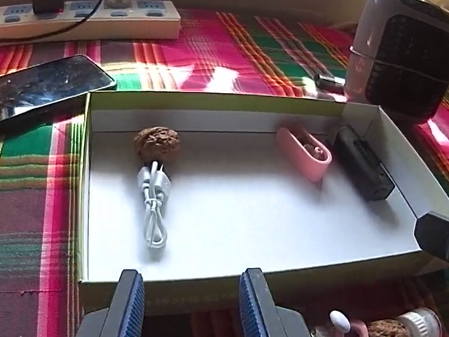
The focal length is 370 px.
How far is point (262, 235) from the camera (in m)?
0.219
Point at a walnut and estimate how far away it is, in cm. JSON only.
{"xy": [158, 143], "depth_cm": 23.1}
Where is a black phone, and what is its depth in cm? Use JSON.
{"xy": [30, 97], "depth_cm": 27.4}
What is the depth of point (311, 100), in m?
0.276
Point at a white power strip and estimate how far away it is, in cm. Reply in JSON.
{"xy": [147, 20], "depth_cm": 38.6}
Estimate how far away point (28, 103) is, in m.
0.267
